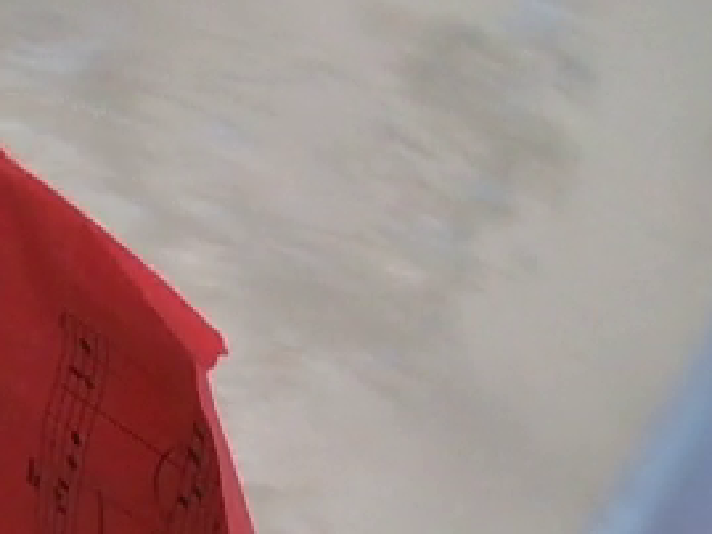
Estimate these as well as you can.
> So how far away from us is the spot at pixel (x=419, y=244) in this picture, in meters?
Close to 0.419 meters.
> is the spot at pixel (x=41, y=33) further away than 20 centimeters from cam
yes
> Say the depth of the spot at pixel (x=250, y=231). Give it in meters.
0.384 meters or so.
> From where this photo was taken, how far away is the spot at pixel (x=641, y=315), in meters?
The camera is 0.476 meters from the spot at pixel (x=641, y=315).
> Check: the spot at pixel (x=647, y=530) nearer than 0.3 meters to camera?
no
